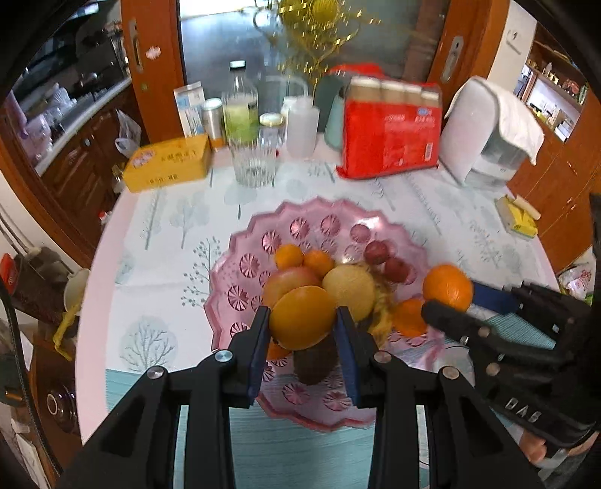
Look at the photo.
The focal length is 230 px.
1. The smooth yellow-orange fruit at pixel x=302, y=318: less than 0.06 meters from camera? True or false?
false
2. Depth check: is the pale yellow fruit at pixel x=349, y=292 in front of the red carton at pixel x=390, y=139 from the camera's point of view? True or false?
true
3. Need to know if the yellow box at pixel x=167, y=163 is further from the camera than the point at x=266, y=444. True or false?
true
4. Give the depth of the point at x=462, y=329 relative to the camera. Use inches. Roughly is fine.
4 inches
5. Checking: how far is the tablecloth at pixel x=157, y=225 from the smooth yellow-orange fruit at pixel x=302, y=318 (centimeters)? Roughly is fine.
36 centimeters
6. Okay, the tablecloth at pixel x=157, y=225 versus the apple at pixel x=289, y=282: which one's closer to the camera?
the apple
